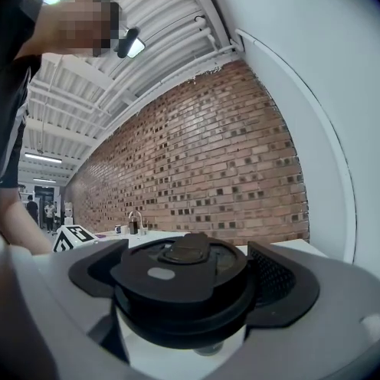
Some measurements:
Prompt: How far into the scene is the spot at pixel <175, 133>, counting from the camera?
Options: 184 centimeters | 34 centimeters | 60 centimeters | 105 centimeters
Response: 105 centimeters

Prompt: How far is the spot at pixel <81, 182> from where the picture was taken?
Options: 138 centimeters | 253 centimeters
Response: 253 centimeters

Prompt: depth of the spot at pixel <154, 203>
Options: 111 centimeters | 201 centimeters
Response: 111 centimeters

